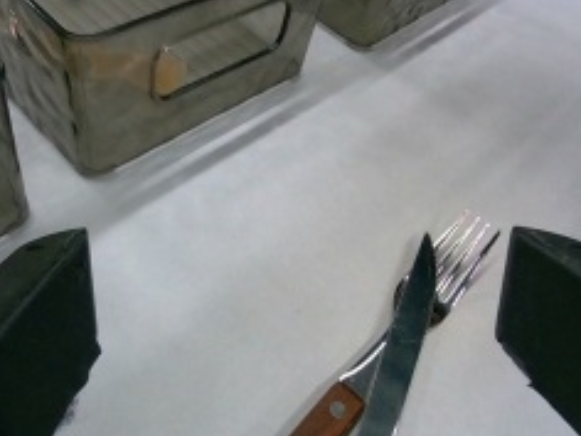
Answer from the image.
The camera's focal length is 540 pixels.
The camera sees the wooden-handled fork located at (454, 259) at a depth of 25.9 cm.
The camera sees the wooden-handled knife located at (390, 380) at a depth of 20.7 cm.
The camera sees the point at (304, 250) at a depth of 24.4 cm.
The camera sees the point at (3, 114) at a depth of 17.3 cm.
